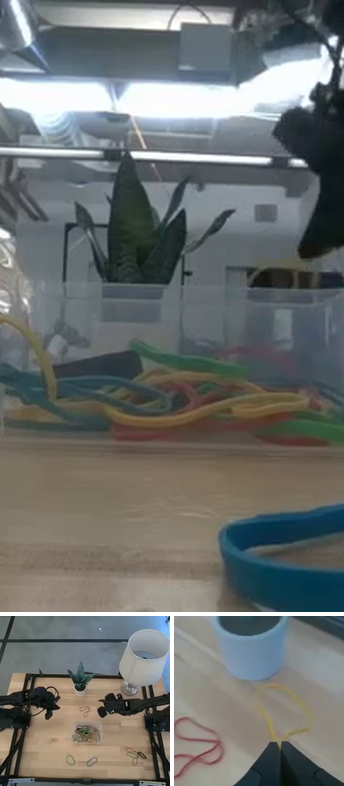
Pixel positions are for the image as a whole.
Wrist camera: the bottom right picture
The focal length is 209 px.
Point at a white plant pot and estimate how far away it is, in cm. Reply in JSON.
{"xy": [250, 643], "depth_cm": 24.2}
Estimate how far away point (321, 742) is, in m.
0.249
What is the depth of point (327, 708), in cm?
27.1
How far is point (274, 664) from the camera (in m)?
0.286
